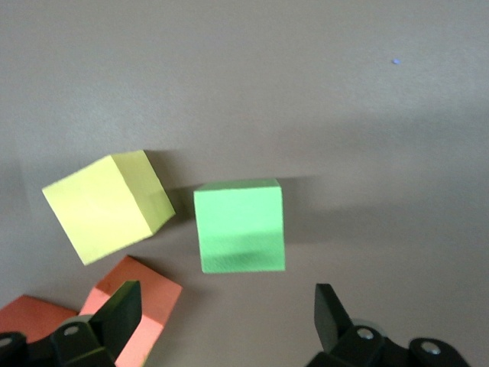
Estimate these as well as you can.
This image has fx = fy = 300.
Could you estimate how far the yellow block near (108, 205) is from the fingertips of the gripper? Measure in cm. 11.2
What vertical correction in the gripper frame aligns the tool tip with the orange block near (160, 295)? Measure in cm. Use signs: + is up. -4.2
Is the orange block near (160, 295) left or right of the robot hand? left
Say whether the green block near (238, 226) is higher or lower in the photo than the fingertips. higher
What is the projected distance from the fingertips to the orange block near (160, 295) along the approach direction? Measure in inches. 3.6
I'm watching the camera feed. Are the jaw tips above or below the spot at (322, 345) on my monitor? above
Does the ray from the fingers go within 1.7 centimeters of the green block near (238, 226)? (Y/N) N
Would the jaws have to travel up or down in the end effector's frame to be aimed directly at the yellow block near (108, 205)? up
